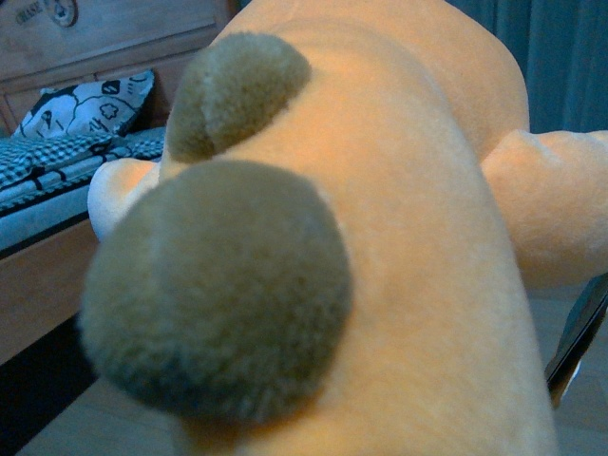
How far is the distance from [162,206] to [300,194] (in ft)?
0.08

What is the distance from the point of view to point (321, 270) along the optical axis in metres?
0.07

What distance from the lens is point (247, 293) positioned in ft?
0.20

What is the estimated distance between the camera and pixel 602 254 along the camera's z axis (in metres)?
0.10

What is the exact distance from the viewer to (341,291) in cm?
6.7

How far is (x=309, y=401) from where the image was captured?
2.54 inches

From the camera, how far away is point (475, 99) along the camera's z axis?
4.37 inches

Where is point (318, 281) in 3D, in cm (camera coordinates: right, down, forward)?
(0.3, 0.8, 6.6)

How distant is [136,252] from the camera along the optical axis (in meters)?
0.06

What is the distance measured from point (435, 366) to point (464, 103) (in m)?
0.08

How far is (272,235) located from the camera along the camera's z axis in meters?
0.06

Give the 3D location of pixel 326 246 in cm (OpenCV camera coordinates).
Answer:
(0.4, 0.2, 6.8)

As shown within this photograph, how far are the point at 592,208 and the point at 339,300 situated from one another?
0.265ft

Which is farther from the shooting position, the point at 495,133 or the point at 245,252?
the point at 495,133

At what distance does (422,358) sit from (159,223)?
51 mm

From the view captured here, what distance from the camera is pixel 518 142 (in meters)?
0.11

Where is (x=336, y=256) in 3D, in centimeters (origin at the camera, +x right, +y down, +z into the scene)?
(0.6, 0.4, 6.8)

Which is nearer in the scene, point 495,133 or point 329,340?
point 329,340

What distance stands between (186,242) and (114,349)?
2.0 centimetres

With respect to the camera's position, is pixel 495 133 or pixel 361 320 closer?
pixel 361 320

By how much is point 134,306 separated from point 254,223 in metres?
0.02
